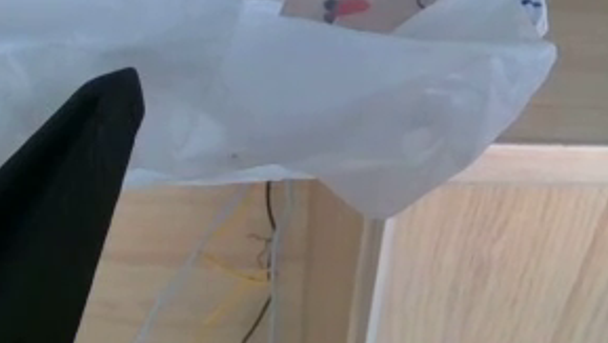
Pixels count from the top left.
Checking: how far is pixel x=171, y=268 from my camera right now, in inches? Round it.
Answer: 38 in
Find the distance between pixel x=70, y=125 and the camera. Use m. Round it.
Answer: 0.11 m
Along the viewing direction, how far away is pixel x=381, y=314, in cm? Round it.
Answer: 32 cm
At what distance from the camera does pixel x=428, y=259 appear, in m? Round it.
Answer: 0.30 m
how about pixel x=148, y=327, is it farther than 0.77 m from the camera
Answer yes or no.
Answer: Yes
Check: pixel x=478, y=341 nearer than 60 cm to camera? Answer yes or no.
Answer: Yes
